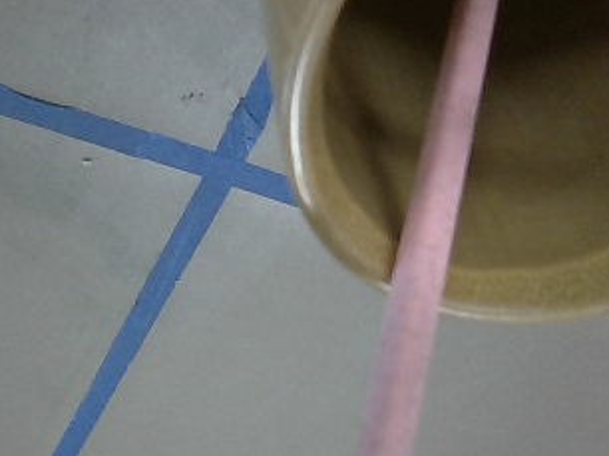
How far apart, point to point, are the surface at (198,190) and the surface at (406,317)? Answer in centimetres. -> 16.5 cm
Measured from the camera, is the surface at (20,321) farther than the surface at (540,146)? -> Yep
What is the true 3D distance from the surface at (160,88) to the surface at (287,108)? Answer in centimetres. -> 15.1 cm
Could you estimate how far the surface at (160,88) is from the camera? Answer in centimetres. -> 26.4 cm
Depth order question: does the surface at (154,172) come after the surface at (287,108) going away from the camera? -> Yep
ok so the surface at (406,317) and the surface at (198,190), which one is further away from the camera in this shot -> The surface at (198,190)
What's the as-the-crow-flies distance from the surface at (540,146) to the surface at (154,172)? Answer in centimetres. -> 14.2 cm
